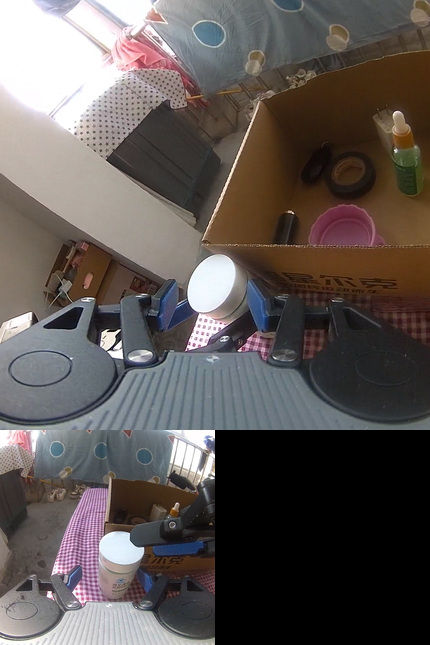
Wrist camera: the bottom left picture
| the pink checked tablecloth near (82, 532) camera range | 29.3 cm |
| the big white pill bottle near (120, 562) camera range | 10.8 cm |
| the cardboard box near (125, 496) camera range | 32.8 cm |
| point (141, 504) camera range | 33.9 cm |
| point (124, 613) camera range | 5.4 cm |
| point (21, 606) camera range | 4.9 cm |
